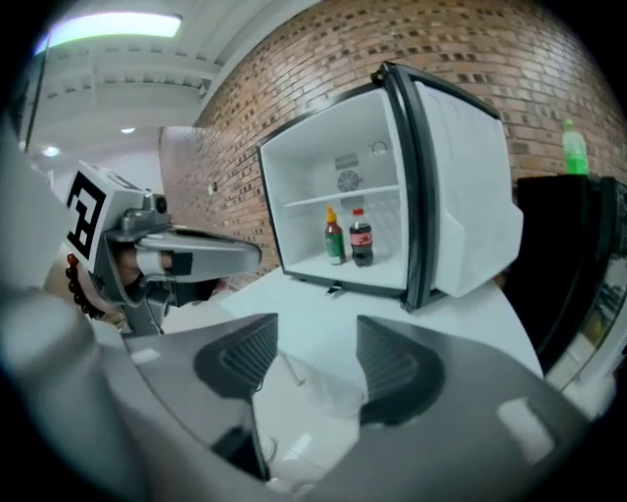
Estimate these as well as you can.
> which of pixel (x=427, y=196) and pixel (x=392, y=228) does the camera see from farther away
My answer is pixel (x=392, y=228).
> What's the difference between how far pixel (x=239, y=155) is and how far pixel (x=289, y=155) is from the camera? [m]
Around 0.565 meters deeper.
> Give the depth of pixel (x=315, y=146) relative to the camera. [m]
It's roughly 0.450 meters from the lens.
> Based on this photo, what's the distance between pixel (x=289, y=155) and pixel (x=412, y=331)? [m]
That's roughly 0.573 meters.
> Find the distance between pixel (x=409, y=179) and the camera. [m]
That's 0.203 meters.
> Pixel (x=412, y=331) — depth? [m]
Maybe 0.061 meters.
